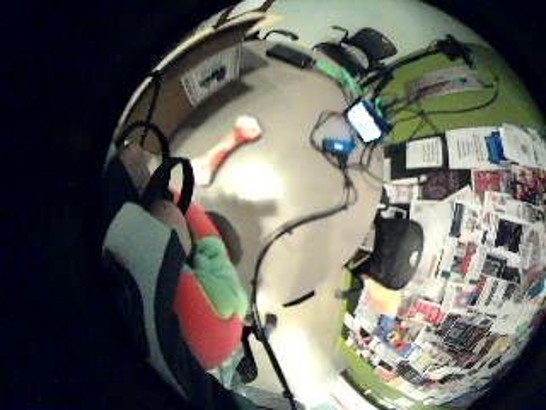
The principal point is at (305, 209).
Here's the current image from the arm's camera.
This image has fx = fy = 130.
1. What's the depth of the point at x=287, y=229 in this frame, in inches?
The camera is 12.6 in from the point at x=287, y=229.
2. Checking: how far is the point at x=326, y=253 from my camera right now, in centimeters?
The depth is 37.5 cm.
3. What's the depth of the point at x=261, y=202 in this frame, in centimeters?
Maybe 29.2 cm.
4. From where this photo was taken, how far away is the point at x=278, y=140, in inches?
Roughly 11.3 in.
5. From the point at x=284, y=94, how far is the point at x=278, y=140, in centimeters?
They're about 14.8 cm apart.
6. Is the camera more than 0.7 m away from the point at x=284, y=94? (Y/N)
N
